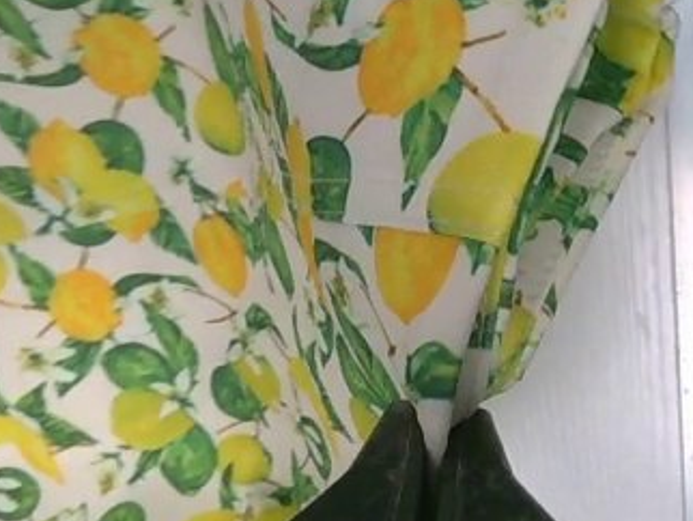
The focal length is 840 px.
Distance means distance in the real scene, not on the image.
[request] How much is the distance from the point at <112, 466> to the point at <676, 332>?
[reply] 188 millimetres
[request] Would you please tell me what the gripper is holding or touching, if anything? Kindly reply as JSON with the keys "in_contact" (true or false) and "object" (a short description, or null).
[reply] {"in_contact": true, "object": "fabric with a printed pattern of lemons and green leaves"}
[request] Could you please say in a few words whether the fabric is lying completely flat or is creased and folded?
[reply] Creased and partly folded.
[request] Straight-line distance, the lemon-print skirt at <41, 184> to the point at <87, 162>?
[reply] 15 millimetres
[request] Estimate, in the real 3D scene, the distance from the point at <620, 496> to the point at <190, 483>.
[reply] 144 millimetres
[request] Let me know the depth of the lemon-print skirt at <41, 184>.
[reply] 264 millimetres
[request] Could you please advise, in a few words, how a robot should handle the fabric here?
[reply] Pinch an edge and lift gently.
